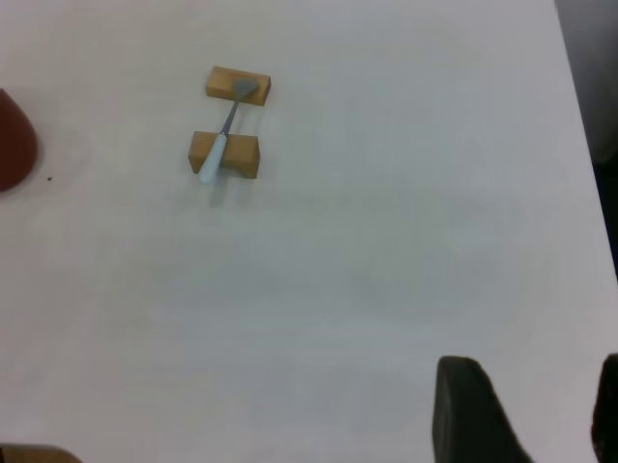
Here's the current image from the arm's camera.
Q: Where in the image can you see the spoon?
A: 222,148
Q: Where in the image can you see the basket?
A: I can't find the basket in this picture.
